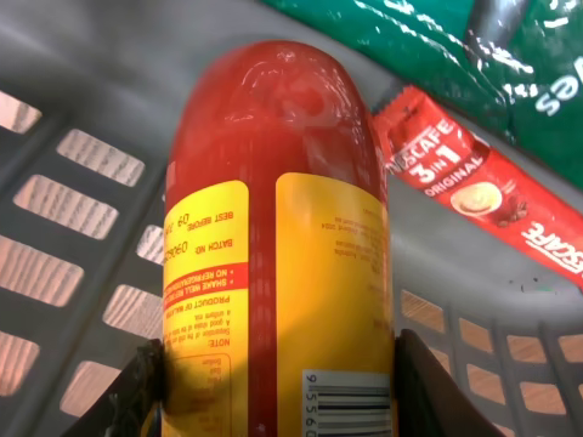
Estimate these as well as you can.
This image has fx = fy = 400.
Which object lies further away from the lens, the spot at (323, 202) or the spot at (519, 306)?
The spot at (519, 306).
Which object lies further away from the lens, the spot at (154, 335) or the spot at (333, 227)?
The spot at (154, 335).
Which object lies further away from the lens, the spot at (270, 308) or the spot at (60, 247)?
The spot at (60, 247).
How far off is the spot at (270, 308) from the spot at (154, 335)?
4.9 centimeters.
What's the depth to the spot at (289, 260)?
8.0 centimeters.
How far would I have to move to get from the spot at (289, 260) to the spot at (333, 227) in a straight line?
1.2 centimeters.
